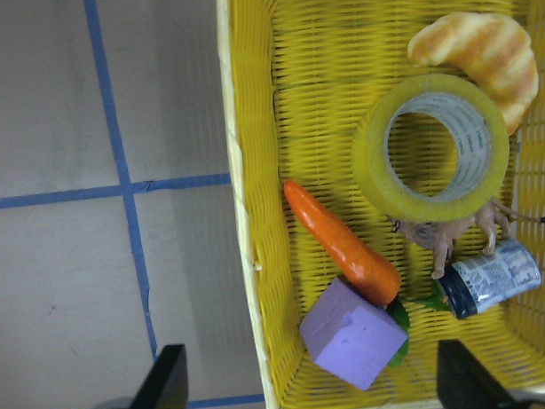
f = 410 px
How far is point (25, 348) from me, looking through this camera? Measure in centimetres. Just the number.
41.4
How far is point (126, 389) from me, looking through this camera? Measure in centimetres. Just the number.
42.7
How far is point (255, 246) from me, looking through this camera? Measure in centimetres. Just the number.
32.3
